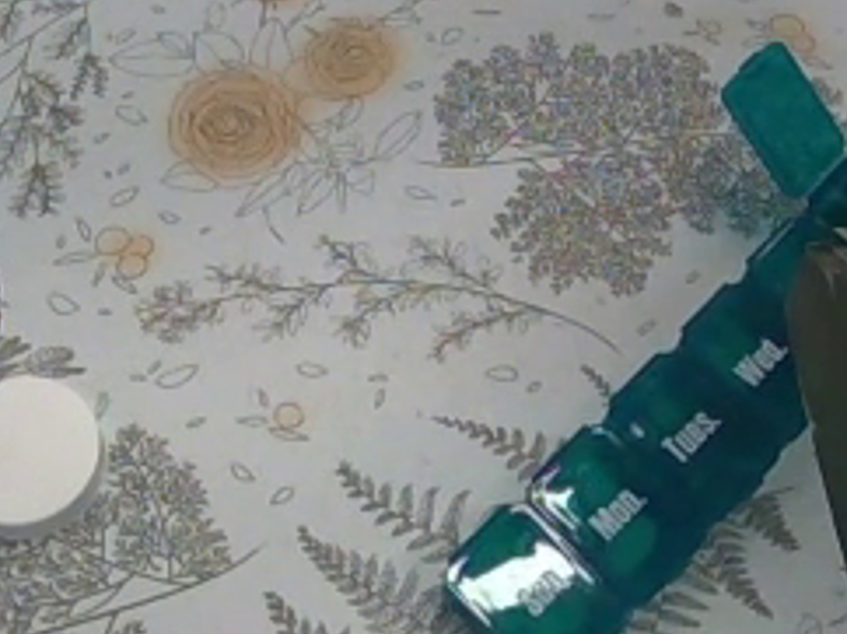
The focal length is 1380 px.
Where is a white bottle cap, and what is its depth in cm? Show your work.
Location: (33, 460)
Edges: (13, 536), (57, 384)
Apparent size = sqrt((57 - 13)^2 + (536 - 384)^2) = 158 px
Actual size: about 3.9 cm
Distance = focal length * actual size / apparent size = 1380 * 3.9 / 158 = 34.1 cm
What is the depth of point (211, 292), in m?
0.381
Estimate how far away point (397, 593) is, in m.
0.341
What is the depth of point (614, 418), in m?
0.342
